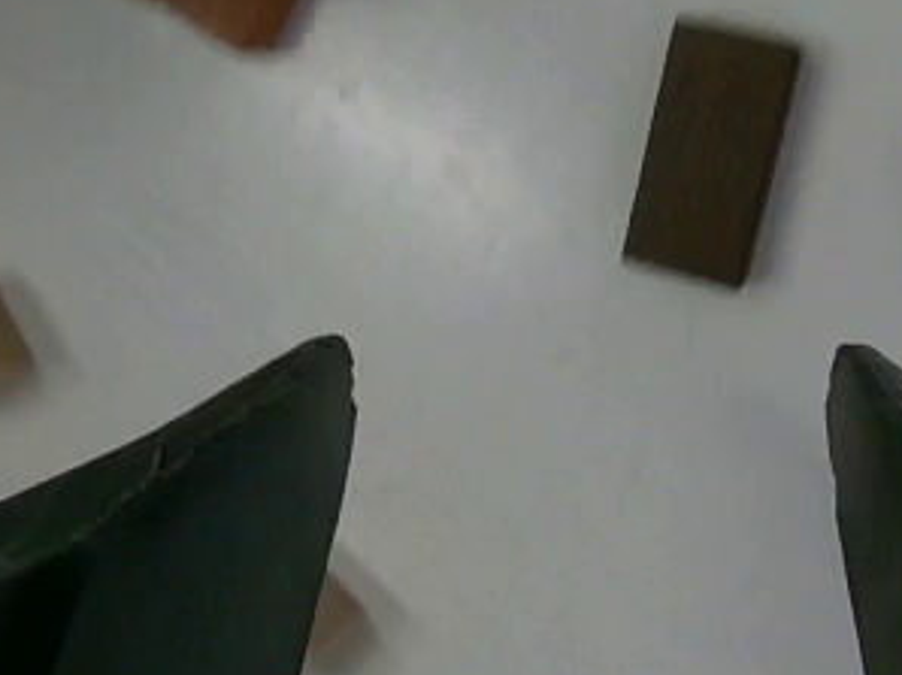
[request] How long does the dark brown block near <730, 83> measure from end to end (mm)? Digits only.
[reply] 57
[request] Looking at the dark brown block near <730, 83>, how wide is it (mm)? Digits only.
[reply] 30
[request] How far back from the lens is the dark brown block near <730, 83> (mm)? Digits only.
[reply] 273
